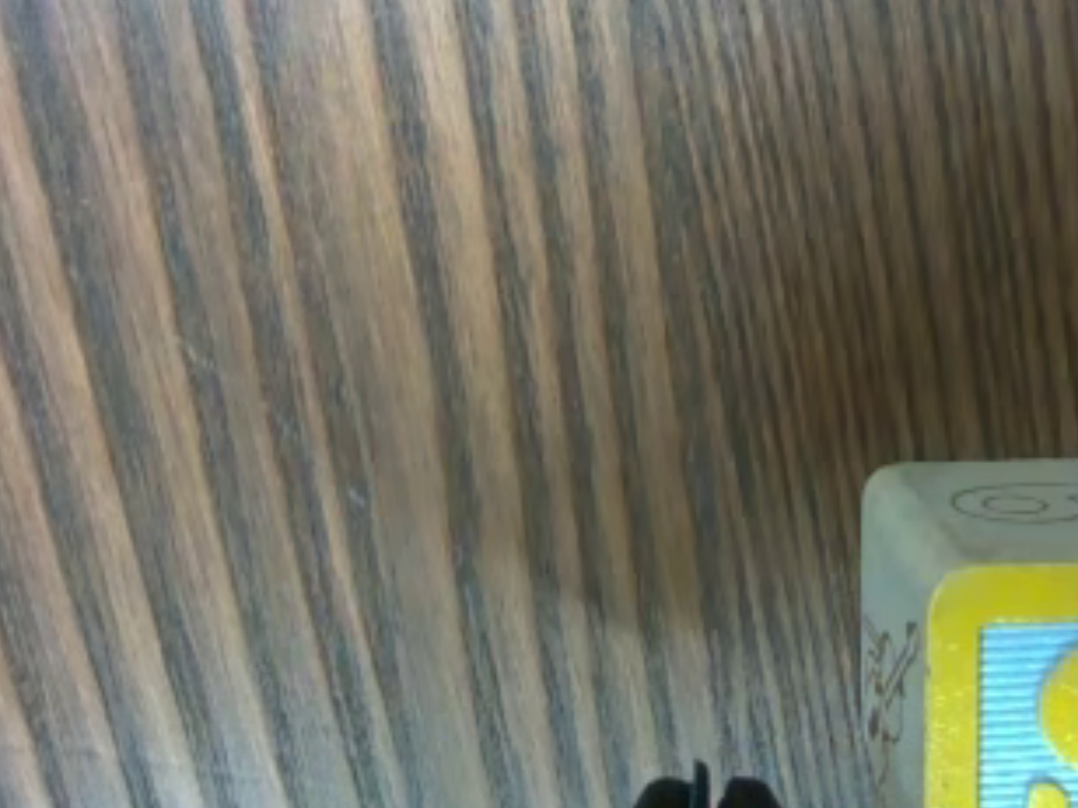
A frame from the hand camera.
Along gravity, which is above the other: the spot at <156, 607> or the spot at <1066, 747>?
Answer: spot at <1066, 747>
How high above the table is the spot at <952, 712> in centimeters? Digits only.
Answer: 3.0
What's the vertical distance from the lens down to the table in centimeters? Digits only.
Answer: 10.5
